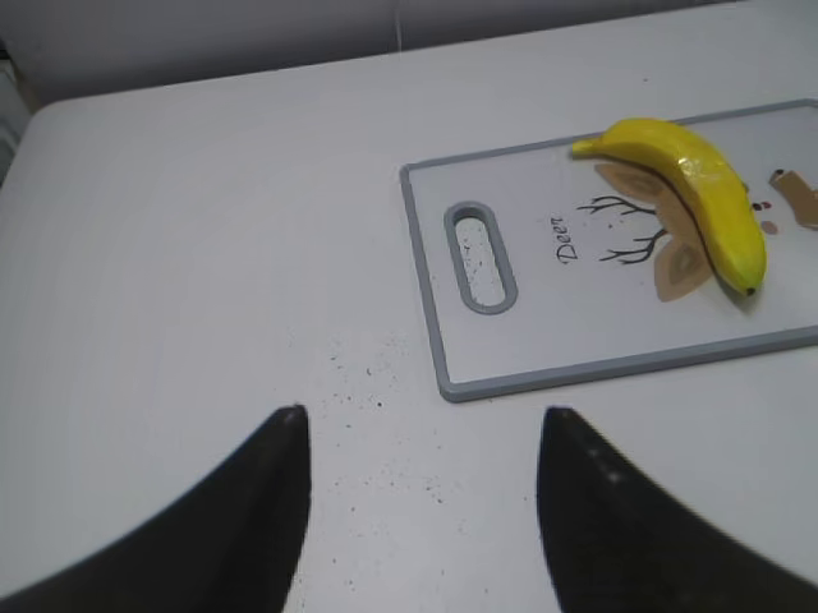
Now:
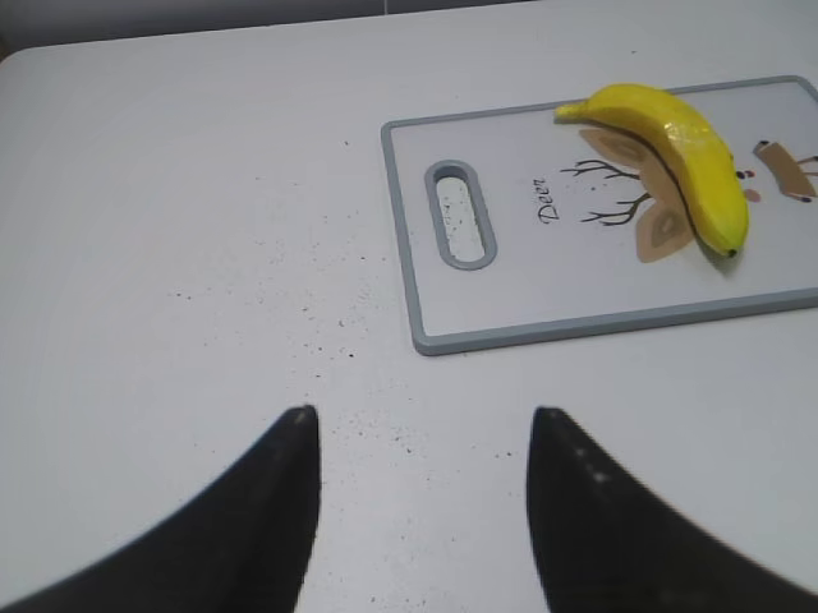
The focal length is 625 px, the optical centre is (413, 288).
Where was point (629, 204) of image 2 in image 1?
[646, 241]
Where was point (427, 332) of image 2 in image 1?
[452, 379]
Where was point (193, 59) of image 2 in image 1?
[215, 107]
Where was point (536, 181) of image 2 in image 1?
[553, 220]
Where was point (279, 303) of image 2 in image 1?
[308, 353]
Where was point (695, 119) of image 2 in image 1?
[710, 154]
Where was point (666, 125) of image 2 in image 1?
[680, 160]
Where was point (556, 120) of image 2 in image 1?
[571, 156]
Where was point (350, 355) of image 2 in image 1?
[379, 404]
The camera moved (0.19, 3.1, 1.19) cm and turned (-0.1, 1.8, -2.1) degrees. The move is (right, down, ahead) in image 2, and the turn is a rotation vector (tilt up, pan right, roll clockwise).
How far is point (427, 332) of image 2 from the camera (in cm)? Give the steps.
In image 1: (452, 379)
Lens distortion: small
Corrected for the turn = (452, 379) rotated by (0.1, -1.8, 2.1) degrees = (429, 379)
Disparity in y = 379 - 332 = 47 px
Pixels from centre = 379 - 288 = 91 px
Depth = (focal length * move down - pixels from centre * move ahead) / disparity = (625 * 3.1 - 91 * 1.19) / 47 = (1937.5 - 108.29) / 47 = 1829.21 / 47 = 38.9 cm
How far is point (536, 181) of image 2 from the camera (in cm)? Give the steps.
In image 1: (553, 220)
Lens distortion: small
Corrected for the turn = (553, 220) rotated by (0.1, -1.8, 2.1) degrees = (535, 224)
Disparity in y = 224 - 181 = 43 px
Pixels from centre = 224 - 288 = -64 px
Depth = (focal length * move down - pixels from centre * move ahead) / disparity = (625 * 3.1 - (-64) * 1.19) / 43 = (1937.5 - (-76.16)) / 43 = 2013.66 / 43 = 46.8 cm
